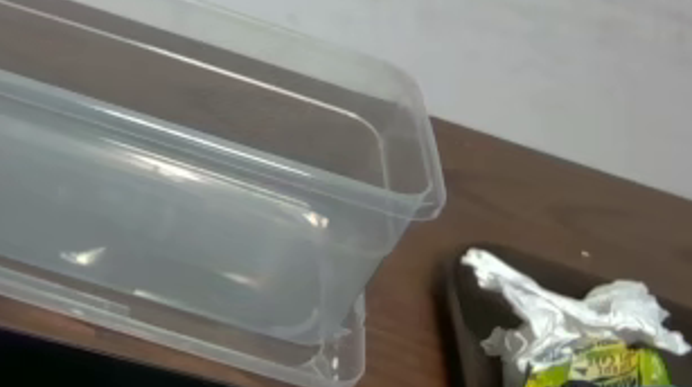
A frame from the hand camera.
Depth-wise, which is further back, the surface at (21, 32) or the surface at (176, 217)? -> The surface at (21, 32)
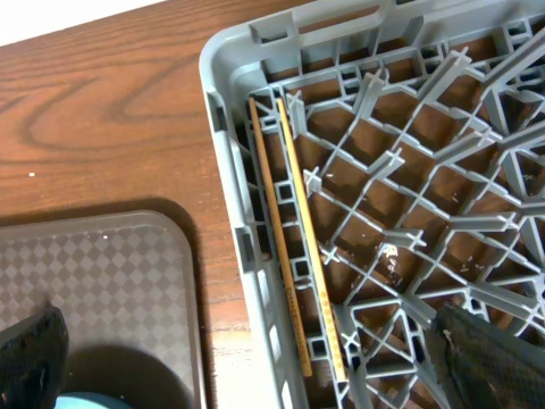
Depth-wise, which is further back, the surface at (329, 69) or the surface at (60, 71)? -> The surface at (60, 71)
